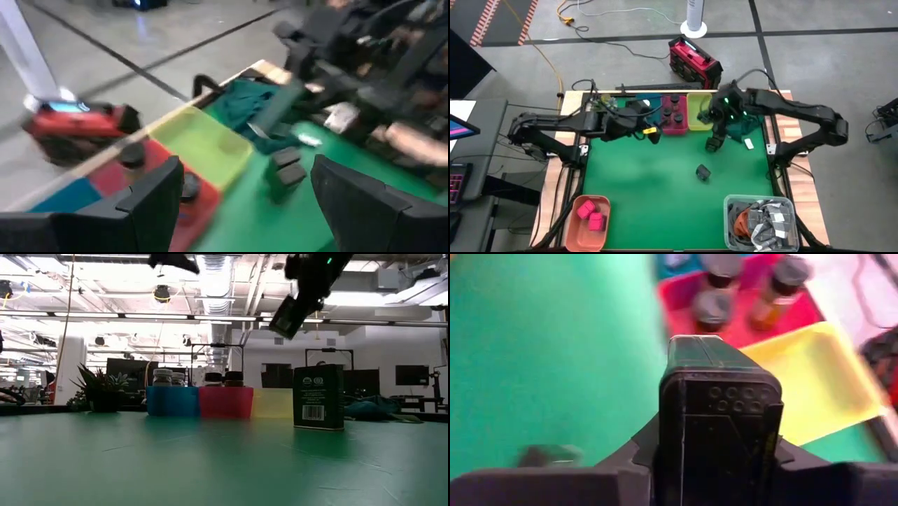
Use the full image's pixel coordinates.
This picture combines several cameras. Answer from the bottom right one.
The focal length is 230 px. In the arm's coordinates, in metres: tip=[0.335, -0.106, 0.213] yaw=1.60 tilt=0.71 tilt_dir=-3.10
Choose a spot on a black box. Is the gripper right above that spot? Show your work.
Black box: pixel (719, 394)
Where the gripper would land: (699, 420)
Gap right in the image ≈ 0.001 m
Gap up in the image ≈ -0.003 m
Image right, in the arm's axes = (cos(yaw), sin(yaw)) = (cos(1.60), sin(1.60)) = (-0.029, 1.000)
Image up, in the arm's axes = (-sin(yaw), cos(yaw)) = (-1.000, -0.029)
Move = gap right × image right + gap up × image up = 0.001 × (-0.029, 1.000) + (-0.003) × (-1.000, -0.029) = (0.003, 0.001) m
New position = tip + move = (0.335, -0.106) + (0.003, 0.001) = (0.338, -0.105) m
Distance to move = √(0.003² + 0.001²) = 0.003 m
Lined up (within 0.02 m)? 0.003 < 0.02, so yes
